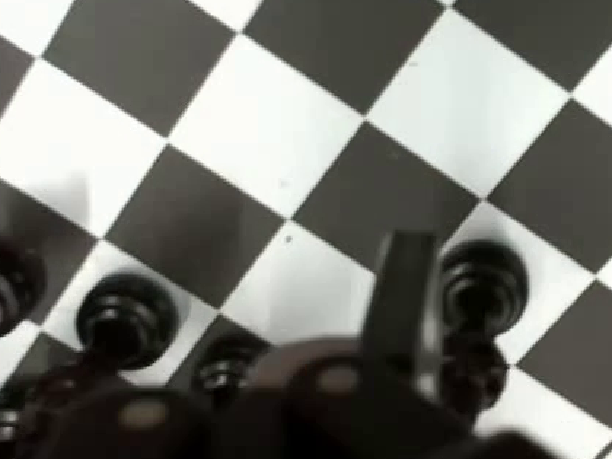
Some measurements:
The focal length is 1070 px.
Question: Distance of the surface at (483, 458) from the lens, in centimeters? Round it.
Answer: 9 cm from the camera.

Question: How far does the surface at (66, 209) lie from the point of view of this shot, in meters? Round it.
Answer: The surface at (66, 209) sits about 0.32 m away.

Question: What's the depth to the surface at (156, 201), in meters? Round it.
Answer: It's 0.31 m away.

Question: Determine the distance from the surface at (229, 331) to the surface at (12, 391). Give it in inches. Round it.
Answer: 3 in

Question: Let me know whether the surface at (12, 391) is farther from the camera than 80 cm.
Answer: no

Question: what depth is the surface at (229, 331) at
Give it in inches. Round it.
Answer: Somewhere near 13 in.

